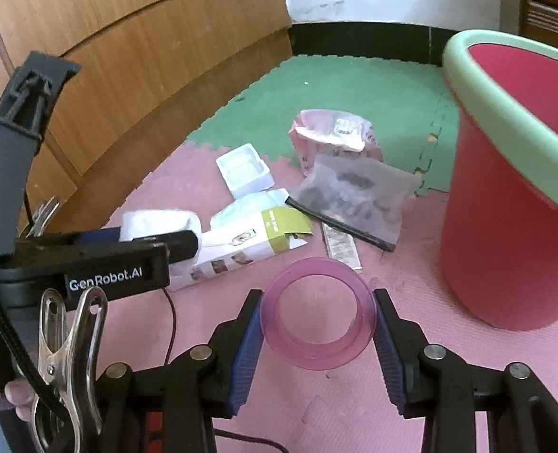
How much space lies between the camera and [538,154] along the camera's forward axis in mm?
95

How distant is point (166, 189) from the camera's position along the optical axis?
1.900 feet

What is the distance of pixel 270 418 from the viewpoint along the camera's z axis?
271mm

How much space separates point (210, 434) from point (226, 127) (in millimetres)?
693

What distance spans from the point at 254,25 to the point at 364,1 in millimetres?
335

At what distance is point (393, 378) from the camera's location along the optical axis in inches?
2.93

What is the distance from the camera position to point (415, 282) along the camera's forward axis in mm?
322

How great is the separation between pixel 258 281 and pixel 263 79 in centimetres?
68.8

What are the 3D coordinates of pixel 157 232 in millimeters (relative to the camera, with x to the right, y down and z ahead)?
(-83, 4, 187)

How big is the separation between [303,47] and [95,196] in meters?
0.82

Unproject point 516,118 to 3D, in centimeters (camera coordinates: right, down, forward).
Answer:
(11.5, -5.4, 10.2)

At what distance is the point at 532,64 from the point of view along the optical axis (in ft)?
0.59

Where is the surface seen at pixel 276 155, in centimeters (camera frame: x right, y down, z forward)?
(-0.6, -13.5, 54.8)

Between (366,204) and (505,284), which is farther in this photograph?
(366,204)

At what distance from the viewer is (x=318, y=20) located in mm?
782

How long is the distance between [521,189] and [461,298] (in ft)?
0.59

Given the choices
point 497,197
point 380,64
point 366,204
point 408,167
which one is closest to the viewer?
point 497,197

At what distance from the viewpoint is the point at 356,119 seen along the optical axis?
339mm

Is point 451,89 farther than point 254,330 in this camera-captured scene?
Yes

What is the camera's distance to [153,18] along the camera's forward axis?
18.15 inches

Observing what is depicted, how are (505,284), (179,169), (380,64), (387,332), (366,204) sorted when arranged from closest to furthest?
(387,332) < (505,284) < (366,204) < (179,169) < (380,64)

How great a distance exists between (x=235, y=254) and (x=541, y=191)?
1.104 feet

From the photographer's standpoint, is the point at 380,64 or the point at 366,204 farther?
the point at 380,64
